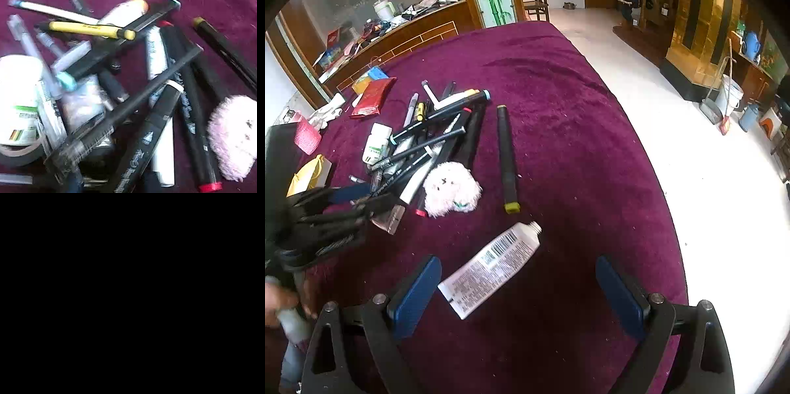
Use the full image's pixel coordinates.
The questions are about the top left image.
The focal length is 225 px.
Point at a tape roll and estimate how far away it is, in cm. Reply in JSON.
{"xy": [15, 154], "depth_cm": 15.0}
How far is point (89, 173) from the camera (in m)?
0.145
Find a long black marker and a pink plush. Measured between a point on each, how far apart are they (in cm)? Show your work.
Long black marker: pixel (128, 178), depth ≈ 12.9 cm
Pink plush: pixel (241, 136), depth ≈ 14.0 cm
Offset in the image plane ≈ 8.6 cm
Depth offset = 14.0 - 12.9 = 1.1 cm
Total distance = sqrt(offset in the image plane^2 + depth offset^2) = sqrt(8.6^2 + 1.1^2) = 8.7 cm
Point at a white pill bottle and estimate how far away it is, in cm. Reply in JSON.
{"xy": [17, 101], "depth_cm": 14.7}
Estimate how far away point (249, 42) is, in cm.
21.0
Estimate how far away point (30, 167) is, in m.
0.161
